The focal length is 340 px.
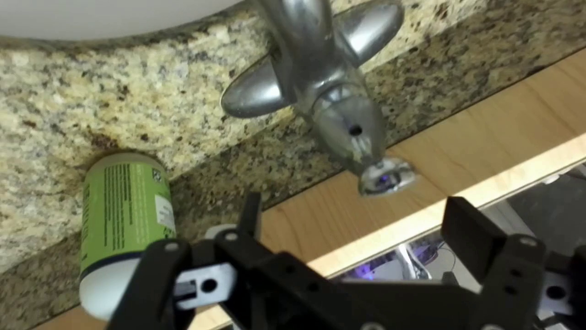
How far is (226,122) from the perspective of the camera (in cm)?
28.9

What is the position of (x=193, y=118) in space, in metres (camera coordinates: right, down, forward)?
(-0.081, -0.039, 0.276)

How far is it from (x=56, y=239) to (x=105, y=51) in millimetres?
228

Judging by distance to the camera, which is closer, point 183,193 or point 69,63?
point 69,63

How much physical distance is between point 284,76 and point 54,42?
0.146 metres

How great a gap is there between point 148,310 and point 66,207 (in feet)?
0.948

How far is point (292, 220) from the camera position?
25.7 centimetres

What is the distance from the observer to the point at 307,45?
172 mm

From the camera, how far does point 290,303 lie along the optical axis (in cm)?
8.3

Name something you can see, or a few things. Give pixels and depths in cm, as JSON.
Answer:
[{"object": "green soap bottle", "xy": [123, 211], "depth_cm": 23.8}, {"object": "faucet", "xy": [320, 64], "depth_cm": 19.3}]

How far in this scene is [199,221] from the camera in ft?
0.948

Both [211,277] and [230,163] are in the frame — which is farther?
[230,163]

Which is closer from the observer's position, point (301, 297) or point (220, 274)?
point (301, 297)

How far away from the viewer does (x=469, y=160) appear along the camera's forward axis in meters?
0.231

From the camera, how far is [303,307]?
0.079 metres

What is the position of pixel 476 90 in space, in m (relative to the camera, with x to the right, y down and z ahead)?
(0.138, -0.057, 0.252)

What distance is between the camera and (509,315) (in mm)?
74

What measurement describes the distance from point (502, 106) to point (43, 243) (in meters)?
0.431
